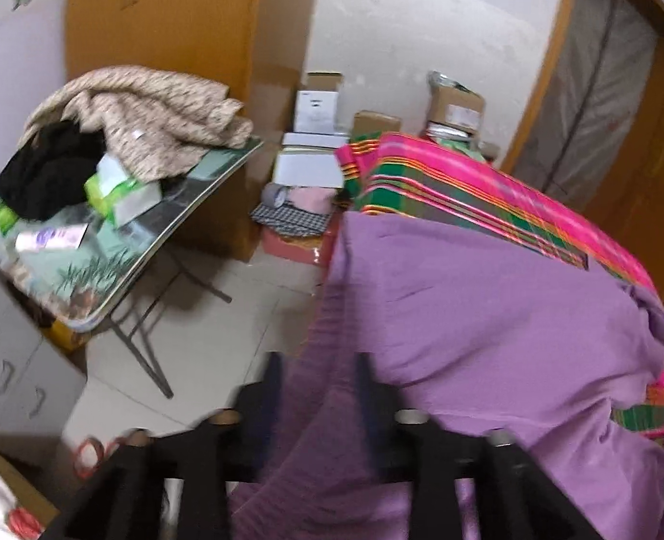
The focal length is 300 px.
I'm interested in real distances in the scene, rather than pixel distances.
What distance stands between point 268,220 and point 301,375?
2.872 feet

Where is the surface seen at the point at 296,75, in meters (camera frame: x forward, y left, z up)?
(0.989, 0.134, 0.774)

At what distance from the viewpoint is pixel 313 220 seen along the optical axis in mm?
1038

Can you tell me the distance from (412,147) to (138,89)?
0.514 meters

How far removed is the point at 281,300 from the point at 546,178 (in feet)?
5.293

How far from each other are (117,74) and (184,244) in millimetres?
842

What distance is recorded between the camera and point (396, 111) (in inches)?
43.70

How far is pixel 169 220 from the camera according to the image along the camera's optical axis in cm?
41.6

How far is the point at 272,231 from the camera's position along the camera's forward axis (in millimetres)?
1099

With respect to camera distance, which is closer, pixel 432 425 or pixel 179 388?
pixel 432 425

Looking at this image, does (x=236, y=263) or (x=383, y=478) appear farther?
(x=236, y=263)

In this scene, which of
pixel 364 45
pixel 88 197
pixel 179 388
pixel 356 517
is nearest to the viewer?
pixel 356 517

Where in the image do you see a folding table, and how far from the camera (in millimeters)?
[169,226], 410 millimeters

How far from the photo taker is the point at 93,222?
0.385 m

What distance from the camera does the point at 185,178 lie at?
0.502 metres

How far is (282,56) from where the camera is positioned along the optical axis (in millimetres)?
788

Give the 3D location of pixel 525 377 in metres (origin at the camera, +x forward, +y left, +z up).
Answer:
(0.167, -0.137, -0.073)

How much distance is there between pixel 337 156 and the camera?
529 millimetres
